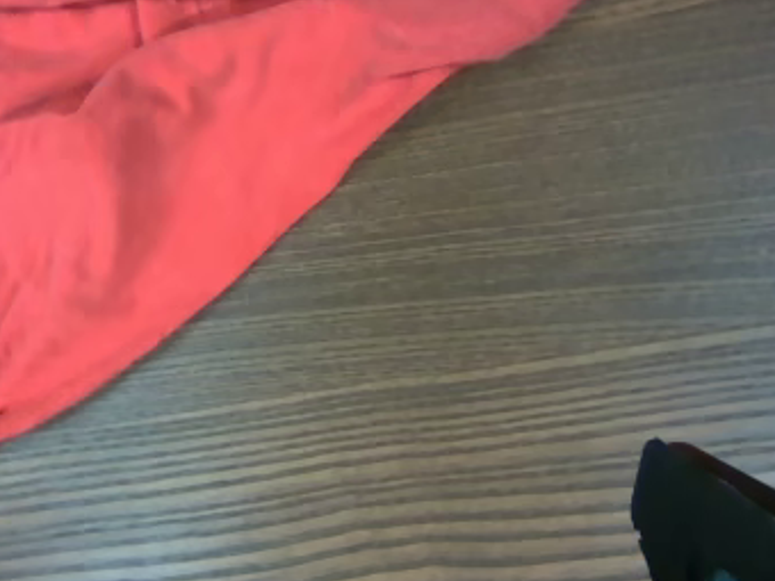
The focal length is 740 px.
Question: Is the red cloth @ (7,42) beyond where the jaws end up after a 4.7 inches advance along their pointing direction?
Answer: Yes

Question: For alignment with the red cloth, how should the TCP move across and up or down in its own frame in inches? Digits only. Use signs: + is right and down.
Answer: -4.9, -0.1

